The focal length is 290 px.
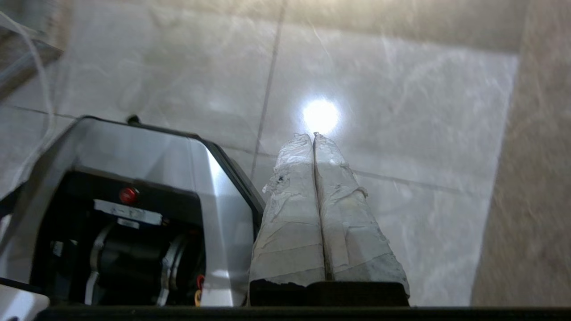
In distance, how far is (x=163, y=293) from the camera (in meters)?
0.546

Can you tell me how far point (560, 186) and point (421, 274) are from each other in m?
0.334

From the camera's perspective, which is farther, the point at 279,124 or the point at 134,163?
the point at 279,124

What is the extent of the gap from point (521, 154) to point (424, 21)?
1.209 ft

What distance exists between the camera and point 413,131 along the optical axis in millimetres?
675

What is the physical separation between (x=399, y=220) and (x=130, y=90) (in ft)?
2.482

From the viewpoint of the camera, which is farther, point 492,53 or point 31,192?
point 492,53

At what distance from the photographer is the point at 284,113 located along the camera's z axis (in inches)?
27.89

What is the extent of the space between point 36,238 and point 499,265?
92.7 centimetres

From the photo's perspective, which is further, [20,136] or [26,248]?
[20,136]

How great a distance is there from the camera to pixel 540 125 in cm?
55.1

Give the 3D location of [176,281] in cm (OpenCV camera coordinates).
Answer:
(-21.4, 23.9, 55.2)

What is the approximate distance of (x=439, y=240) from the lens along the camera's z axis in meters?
0.671

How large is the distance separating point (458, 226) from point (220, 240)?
0.550m

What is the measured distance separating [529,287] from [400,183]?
0.983 ft

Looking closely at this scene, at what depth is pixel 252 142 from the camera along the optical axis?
0.717 m

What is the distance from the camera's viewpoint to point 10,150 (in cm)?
76.5

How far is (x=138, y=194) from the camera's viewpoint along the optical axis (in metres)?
0.493

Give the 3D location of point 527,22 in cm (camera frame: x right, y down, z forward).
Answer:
(54.9, -31.2, 64.2)

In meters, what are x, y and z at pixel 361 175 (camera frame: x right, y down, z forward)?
(0.181, 0.039, 0.692)

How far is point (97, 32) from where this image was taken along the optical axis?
0.754 m
